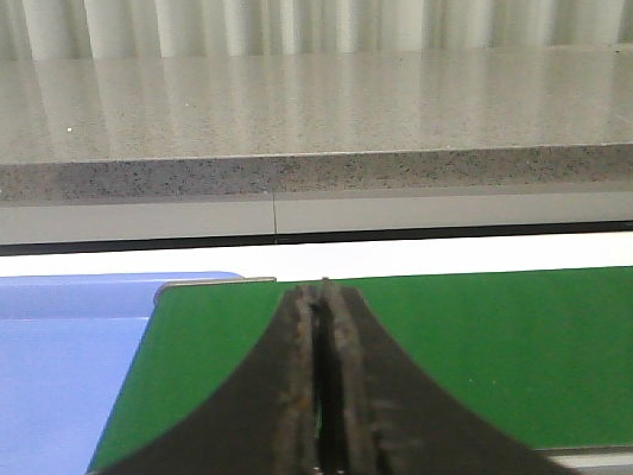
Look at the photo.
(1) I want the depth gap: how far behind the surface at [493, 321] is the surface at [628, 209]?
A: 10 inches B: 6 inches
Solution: A
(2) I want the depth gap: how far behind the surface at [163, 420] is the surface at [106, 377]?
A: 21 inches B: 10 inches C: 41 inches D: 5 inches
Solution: D
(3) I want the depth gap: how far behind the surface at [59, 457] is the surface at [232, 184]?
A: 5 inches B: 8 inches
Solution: B
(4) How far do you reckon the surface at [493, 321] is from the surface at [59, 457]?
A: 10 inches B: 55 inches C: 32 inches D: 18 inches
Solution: A
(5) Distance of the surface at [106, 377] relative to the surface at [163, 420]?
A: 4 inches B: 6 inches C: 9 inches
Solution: B
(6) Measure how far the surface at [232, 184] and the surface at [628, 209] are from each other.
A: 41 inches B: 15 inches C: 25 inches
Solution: B
